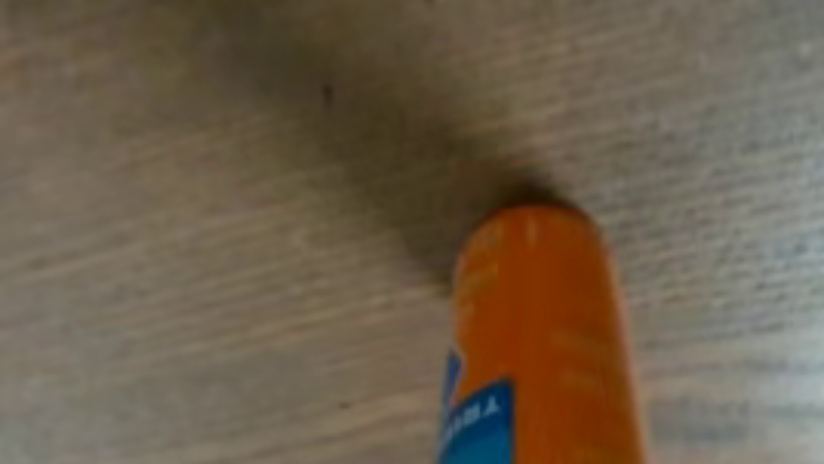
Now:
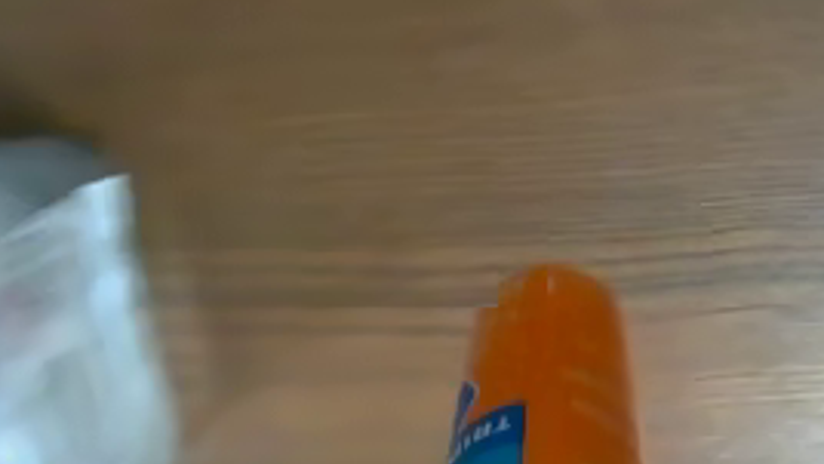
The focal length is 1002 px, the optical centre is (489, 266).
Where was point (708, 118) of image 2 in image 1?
[269, 253]
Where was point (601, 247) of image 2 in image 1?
[184, 451]
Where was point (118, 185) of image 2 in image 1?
out of view
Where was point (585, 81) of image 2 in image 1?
[59, 236]
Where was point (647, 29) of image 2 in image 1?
[119, 142]
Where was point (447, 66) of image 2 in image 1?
out of view
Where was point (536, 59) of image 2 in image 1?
out of view
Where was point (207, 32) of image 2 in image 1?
out of view
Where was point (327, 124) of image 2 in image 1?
out of view
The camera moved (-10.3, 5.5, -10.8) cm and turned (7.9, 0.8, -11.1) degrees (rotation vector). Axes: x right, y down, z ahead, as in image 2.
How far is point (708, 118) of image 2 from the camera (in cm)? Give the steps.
Match in image 1: (269, 253)
Lens distortion: small
Without the rotation = (269, 253) rotated by (-7.9, -0.8, 11.1) degrees = (247, 347)
Parallax in x = 247 - 708 = -461 px
Pixels from centre = 247 - 489 = -242 px
Depth = (focal length * move right - pixels from centre * move ahead) / parallax = (1002 * (-10.3) - (-242) * (-10.8)) / (-461) = (-10320.6 - 2613.6) / (-461) = -12934.2 / (-461) = 28.1 cm
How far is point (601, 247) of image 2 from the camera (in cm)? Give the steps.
Match in image 1: (184, 451)
Lens distortion: small
Without the rotation = (184, 451) rotated by (-7.9, -0.8, 11.1) degrees = (114, 532)
Parallax in x = 114 - 601 = -487 px
Pixels from centre = 114 - 489 = -375 px
Depth = (focal length * move right - pixels from centre * move ahead) / parallax = (1002 * (-10.3) - (-375) * (-10.8)) / (-487) = (-10320.6 - 4050) / (-487) = -14370.6 / (-487) = 29.5 cm
